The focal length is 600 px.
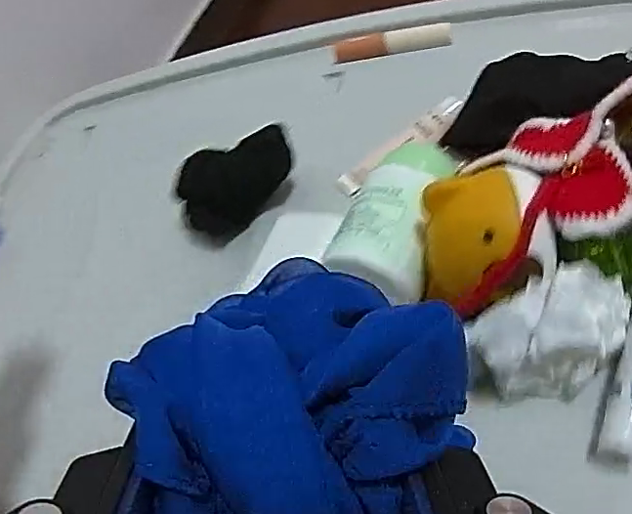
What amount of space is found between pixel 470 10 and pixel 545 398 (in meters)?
0.284

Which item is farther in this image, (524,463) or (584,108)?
(584,108)

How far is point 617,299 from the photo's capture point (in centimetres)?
19.2

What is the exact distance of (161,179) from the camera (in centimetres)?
39.6

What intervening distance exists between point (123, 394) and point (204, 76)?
1.333 ft

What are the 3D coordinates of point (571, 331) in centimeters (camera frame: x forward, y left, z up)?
(19.0, -8.7, -2.5)

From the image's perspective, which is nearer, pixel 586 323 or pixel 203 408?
pixel 203 408

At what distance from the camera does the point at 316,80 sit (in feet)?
1.329

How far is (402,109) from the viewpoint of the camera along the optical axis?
0.353 metres

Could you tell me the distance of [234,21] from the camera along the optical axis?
1405mm

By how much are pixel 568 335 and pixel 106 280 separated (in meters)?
0.264

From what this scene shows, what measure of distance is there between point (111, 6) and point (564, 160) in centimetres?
102.5

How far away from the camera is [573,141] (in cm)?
21.5

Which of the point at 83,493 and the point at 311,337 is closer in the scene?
the point at 83,493

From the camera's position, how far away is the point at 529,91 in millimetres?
276

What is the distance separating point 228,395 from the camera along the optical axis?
0.310ft

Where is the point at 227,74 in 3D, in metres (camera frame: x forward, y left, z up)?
(0.459, 0.070, 0.145)
